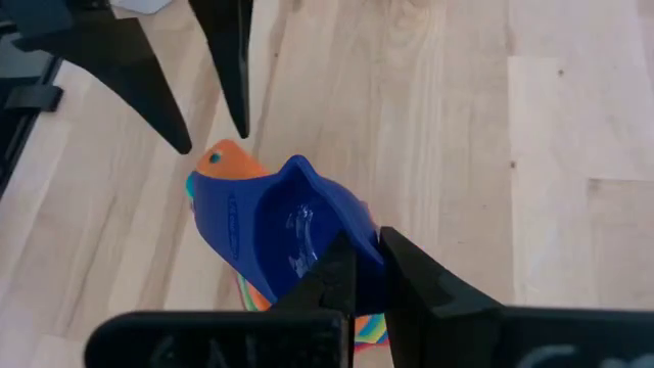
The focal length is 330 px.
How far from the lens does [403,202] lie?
233 millimetres

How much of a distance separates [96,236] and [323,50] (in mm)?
240

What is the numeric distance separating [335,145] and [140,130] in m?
0.17

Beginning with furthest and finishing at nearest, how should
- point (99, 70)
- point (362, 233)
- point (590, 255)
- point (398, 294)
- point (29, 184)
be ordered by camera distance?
point (29, 184)
point (590, 255)
point (99, 70)
point (362, 233)
point (398, 294)

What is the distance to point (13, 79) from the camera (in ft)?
1.08

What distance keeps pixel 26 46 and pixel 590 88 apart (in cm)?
32.8

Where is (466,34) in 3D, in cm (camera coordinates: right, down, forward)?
(11.2, -12.5, 26.8)

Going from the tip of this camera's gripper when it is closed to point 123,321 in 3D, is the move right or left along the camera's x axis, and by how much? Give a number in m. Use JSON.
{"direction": "left", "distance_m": 0.033}

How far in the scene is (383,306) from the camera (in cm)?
8.3

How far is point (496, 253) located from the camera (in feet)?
0.70

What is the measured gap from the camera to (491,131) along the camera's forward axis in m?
0.24

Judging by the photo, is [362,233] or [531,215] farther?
[531,215]

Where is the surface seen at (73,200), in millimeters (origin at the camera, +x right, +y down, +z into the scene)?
(-216, 11, 276)

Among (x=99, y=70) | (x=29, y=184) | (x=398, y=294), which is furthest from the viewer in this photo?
(x=29, y=184)

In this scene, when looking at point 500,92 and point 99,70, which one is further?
point 500,92

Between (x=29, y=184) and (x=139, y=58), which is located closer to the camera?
(x=139, y=58)

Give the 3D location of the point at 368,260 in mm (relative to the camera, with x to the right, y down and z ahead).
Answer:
(11, 19, 89)

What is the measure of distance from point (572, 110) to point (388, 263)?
0.23m

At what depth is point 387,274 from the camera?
7.8 centimetres

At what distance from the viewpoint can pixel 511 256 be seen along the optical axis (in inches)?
8.31

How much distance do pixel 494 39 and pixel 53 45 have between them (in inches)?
11.11

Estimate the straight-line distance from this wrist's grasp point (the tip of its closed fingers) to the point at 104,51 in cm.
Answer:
13.6

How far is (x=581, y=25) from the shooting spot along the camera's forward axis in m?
0.25

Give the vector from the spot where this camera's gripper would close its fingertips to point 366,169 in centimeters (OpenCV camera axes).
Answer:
(1.7, -3.2, 13.5)

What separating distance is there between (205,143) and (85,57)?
134 millimetres

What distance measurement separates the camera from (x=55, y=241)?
0.27 metres

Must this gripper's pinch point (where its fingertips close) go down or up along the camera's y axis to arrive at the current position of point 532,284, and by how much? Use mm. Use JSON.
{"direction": "down", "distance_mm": 42}
